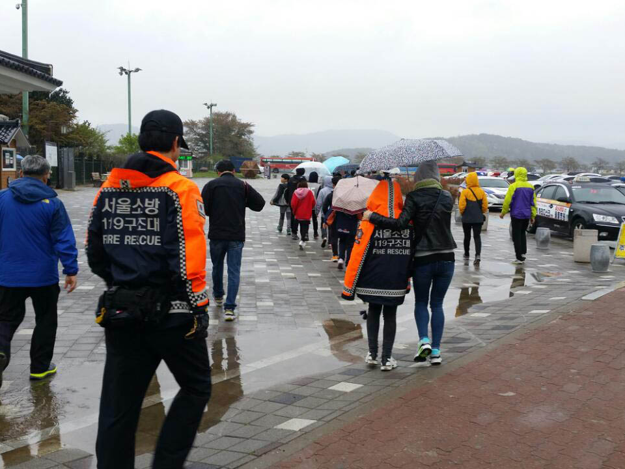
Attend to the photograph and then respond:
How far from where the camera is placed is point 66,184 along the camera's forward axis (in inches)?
1353

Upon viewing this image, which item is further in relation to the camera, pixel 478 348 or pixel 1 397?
pixel 478 348

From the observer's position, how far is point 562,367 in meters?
5.65

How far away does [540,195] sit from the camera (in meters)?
18.5

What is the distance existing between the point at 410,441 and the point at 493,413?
0.80 meters

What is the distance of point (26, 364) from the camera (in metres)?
5.88

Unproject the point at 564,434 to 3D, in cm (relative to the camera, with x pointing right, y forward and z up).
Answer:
(162, 420, -129)

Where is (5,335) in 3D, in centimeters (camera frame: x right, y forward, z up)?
(-238, 521, -79)

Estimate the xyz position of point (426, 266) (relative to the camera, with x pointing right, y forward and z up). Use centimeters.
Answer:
(99, 570, -27)

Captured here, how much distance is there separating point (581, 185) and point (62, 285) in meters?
13.7

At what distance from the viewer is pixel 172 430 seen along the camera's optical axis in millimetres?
3198

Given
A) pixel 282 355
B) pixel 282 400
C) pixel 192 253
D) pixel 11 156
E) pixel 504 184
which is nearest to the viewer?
pixel 192 253

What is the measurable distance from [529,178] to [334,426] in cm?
4557

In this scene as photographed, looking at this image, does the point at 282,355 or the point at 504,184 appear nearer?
the point at 282,355

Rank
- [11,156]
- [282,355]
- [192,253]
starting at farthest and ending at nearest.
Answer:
[11,156] > [282,355] > [192,253]

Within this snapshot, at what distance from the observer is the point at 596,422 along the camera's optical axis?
14.5ft

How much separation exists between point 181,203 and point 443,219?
3029mm

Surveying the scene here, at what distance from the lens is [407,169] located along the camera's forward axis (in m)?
5.80

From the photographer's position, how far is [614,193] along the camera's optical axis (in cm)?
1705

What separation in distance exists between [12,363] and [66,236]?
1.41 meters

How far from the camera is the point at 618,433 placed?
4.22 metres

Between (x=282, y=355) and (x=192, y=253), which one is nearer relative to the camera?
(x=192, y=253)

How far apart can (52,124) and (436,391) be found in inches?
1447
